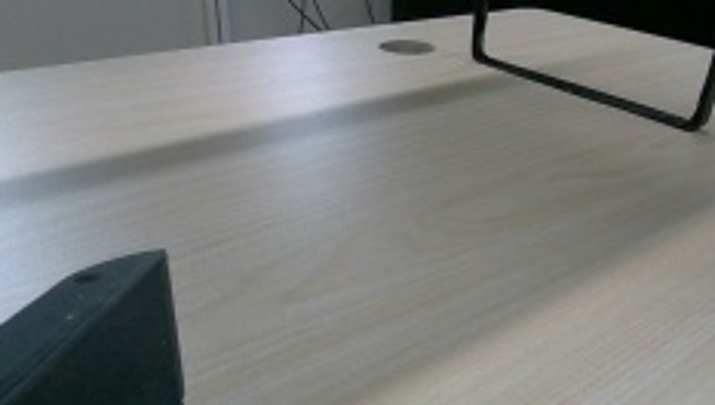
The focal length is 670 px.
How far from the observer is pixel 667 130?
15.77 inches

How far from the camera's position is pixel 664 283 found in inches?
9.68

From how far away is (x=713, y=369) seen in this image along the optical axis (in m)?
0.20

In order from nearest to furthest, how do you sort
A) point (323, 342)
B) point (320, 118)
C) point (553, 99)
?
point (323, 342) → point (320, 118) → point (553, 99)

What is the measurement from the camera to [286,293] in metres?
0.25

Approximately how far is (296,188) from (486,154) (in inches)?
4.26

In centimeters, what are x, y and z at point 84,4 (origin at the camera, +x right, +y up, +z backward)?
(-59.9, 43.9, -157.6)

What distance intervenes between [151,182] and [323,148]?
0.09 metres

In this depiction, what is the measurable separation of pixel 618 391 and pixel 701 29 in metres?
1.09

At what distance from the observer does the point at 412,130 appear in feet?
1.29

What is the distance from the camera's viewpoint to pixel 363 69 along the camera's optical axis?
0.52 meters

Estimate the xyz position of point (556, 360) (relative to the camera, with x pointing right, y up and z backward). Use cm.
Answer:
(6.4, -5.1, -20.8)

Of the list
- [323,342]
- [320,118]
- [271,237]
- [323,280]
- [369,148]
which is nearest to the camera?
[323,342]

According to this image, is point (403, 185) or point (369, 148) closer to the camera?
point (403, 185)

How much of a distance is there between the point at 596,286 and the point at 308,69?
326mm

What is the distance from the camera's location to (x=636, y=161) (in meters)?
0.35

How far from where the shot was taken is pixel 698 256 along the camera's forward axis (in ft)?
0.87

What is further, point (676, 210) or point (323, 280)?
point (676, 210)

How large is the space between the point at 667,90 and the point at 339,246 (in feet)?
1.07

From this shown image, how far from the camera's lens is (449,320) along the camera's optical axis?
0.748 ft

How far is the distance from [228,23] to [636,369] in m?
1.70

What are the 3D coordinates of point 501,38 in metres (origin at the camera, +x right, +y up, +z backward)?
(0.134, 0.152, -0.608)

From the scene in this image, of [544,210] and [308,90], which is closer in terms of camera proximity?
[544,210]
